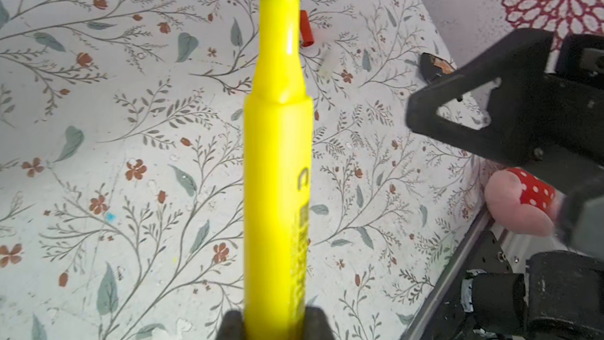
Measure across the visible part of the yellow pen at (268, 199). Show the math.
True size: about 1.4 cm
Endpoints: (244, 199), (309, 199)
Size in the image = 309 - 244 = 65 px
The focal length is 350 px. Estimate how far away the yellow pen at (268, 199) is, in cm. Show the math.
Depth = focal length * true size / size in the image = 350 * 1.4 / 65 = 7.5 cm
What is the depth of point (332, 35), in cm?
45.9
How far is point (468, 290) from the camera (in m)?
0.430
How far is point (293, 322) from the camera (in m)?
0.082
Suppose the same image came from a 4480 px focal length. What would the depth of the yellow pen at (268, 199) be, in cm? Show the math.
Depth = focal length * true size / size in the image = 4480 * 1.4 / 65 = 96.5 cm
